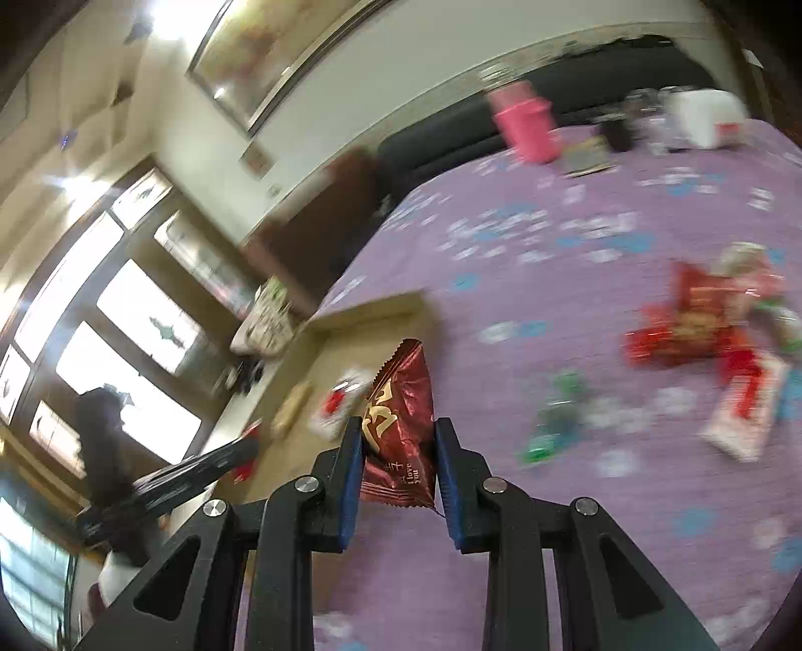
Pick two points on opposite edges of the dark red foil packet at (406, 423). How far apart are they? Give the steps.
Actual span ≈ 2.6 cm
Opposite edges: (362, 422), (433, 424)
Apparent span = sqrt((433 - 362)^2 + (424 - 422)^2) = 71 px
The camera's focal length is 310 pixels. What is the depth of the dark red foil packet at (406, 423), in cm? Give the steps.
Depth = focal length * actual span / apparent span = 310 * 2.6 / 71 = 11.4 cm
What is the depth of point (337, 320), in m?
0.39
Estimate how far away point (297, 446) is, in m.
0.30
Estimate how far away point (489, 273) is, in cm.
30.6
